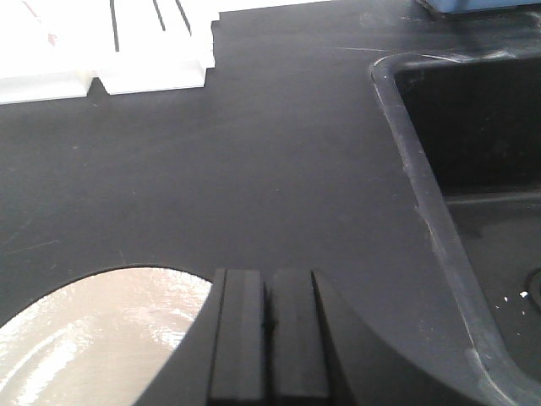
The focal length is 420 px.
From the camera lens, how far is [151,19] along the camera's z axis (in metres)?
0.645

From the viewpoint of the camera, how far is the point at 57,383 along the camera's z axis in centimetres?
28.3

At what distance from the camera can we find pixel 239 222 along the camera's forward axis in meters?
0.399

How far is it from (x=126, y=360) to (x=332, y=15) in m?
0.572

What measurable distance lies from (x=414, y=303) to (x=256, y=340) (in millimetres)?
279

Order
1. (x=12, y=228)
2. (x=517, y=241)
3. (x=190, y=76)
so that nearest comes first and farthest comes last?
1. (x=12, y=228)
2. (x=190, y=76)
3. (x=517, y=241)

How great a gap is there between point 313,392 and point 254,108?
462mm

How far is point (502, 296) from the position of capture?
0.618m

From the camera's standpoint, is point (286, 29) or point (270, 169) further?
point (286, 29)

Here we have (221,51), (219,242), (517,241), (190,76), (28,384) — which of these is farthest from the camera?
(517,241)

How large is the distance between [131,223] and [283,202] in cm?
15.0

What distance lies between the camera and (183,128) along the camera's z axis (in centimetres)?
50.0

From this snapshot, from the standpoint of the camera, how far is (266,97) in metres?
0.529

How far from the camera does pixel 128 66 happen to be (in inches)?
20.18

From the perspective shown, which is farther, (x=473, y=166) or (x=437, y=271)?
(x=473, y=166)

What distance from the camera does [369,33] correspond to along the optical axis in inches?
24.05

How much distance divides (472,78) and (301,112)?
246 millimetres

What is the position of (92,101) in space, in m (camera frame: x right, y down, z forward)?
(-0.236, -0.118, 0.554)

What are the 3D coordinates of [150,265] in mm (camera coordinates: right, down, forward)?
(-109, 67, 376)

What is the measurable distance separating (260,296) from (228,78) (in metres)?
0.499

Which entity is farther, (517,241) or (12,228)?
(517,241)

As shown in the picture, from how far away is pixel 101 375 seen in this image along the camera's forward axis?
280mm

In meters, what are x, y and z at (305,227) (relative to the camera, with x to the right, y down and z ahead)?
(0.031, 0.035, 0.389)
